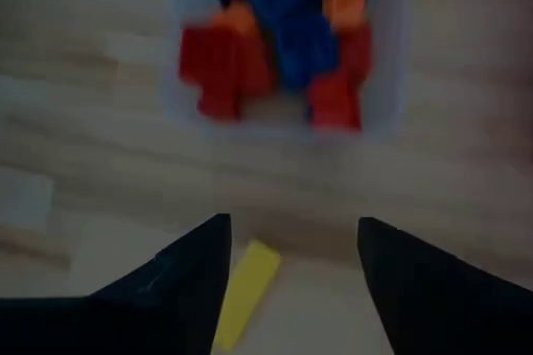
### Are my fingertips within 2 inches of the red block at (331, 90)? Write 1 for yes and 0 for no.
0

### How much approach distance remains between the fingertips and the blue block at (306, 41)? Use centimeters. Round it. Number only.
12

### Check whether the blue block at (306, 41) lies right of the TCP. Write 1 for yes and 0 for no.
1

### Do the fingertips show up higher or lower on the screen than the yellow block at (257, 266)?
higher

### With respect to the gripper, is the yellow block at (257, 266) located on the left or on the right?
left

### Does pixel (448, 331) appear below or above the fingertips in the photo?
below

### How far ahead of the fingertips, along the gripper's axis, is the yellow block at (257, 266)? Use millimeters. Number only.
95

